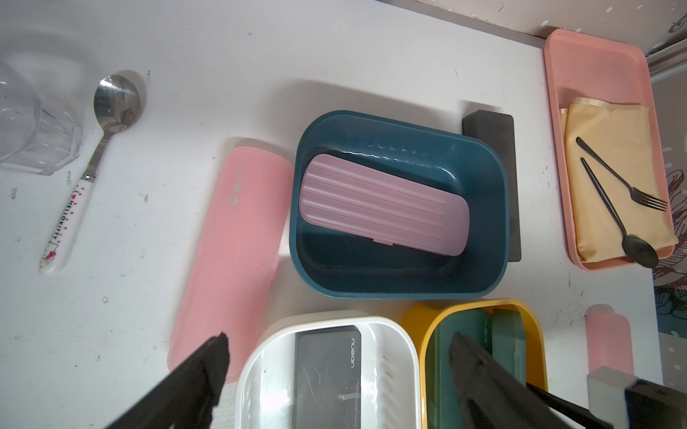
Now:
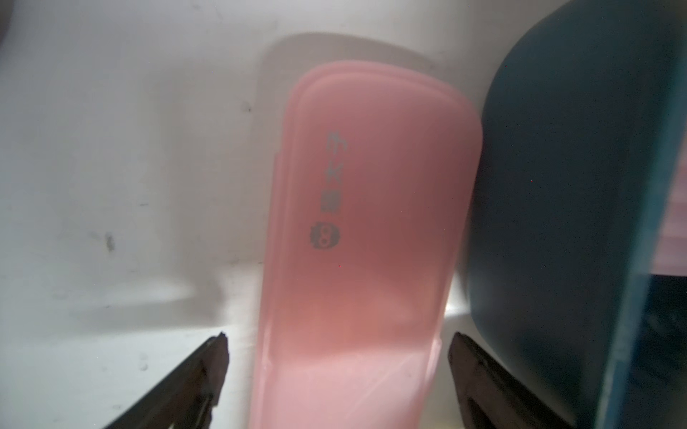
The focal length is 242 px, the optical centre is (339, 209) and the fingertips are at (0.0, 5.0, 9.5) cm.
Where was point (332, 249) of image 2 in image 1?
[234, 206]
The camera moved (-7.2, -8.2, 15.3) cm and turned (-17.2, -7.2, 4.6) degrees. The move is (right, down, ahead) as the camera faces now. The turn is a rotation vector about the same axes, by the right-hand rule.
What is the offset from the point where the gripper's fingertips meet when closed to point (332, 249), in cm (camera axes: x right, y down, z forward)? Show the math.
Same point in image 1: (234, 206)
Lens distortion: small
With the camera's turn undone = (234, 206) rotated by (17.2, 7.2, -4.6) degrees = (262, 140)
Disparity in y = 140 - 249 = -109 px
Pixels from centre = 140 - 209 = -69 px
Depth = (focal length * move down - pixels from centre * move ahead) / disparity = (242 * (-8.2) - (-69) * 15.3) / (-109) = (-1984.4 - (-1055.7)) / (-109) = -928.7 / (-109) = 8.5 cm
Right of the camera = (x - centre x) * depth / focal length = (332 - 339) * 8.5 / 242 = -0.2 cm
Down from the camera = (y - centre y) * depth / focal length = (249 - 209) * 8.5 / 242 = 1.4 cm
From the fingertips = (right, down, depth) - fingertips = (-0.2, 1.4, 8.5) - (0.0, 5.0, 9.5) = (-0.2, -3.6, -1.0) cm
Between the fingers? no
